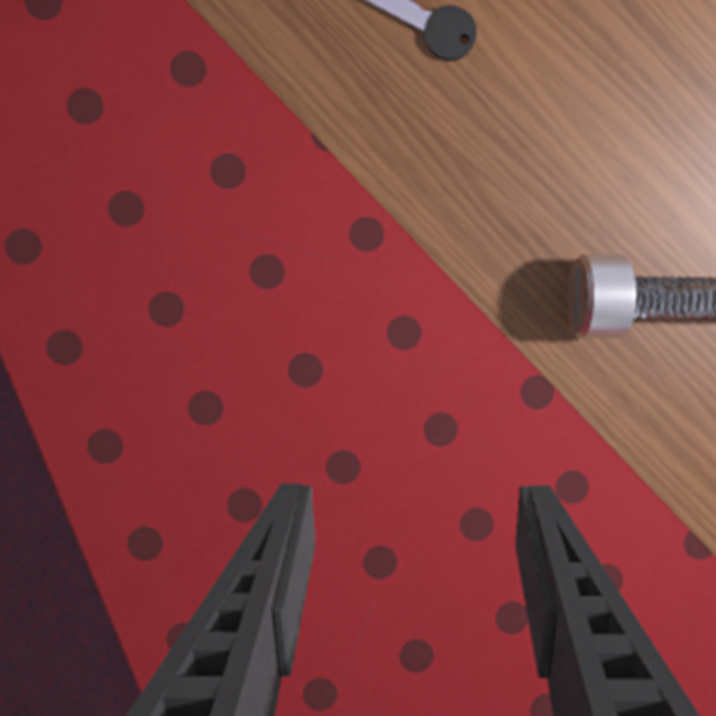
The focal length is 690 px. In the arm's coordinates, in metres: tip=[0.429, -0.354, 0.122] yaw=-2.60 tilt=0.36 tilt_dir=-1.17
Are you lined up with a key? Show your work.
Key: pixel (430, 23)
Where the gripper would land: (394, 368)
Offset right in the picture ≈ 0.012 m
Offset up in the picture ≈ 0.129 m
Picture right, in the arm's axes = (cos(yaw), sin(yaw)) = (cos(-2.60), sin(-2.60)) = (-0.857, -0.516)
Picture up, in the arm's axes = (-sin(yaw), cos(yaw)) = (0.516, -0.857)
Move = offset right × picture right + offset up × picture up = 0.012 × (-0.857, -0.516) + 0.129 × (0.516, -0.857) = (0.056, -0.117) m
Target = tip + move = (0.429, -0.354) + (0.056, -0.117) = (0.485, -0.471) m
Length of the move = √(0.056² + (-0.117)²) = 0.130 m
Lined up (within 0.02 m)? 0.130 ≥ 0.02, so no
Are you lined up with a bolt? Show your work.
Bolt: pixel (617, 296)
Where the gripper would land: (394, 368)
Offset right in the picture ≈ 0.075 m
Offset up in the picture ≈ 0.030 m
Picture right, in the arm's axes = (cos(yaw), sin(yaw)) = (cos(-2.60), sin(-2.60)) = (-0.857, -0.516)
Picture up, in the arm's axes = (-sin(yaw), cos(yaw)) = (0.516, -0.857)
Move = offset right × picture right + offset up × picture up = 0.075 × (-0.857, -0.516) + 0.030 × (0.516, -0.857) = (-0.049, -0.064) m
Target = tip + move = (0.429, -0.354) + (-0.049, -0.064) = (0.380, -0.418) m
Length of the move = √((-0.049)² + (-0.064)²) = 0.081 m
Lined up (within 0.02 m)? 0.081 ≥ 0.02, so no
